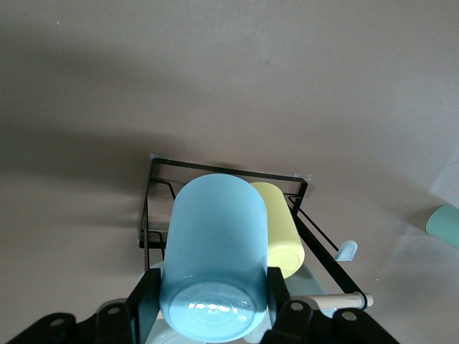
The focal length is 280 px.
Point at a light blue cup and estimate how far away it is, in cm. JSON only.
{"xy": [212, 297], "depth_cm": 12.8}
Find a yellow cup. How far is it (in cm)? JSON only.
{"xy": [285, 251], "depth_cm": 25.4}
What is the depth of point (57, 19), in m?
0.262
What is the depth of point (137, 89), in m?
0.309
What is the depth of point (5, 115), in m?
0.283
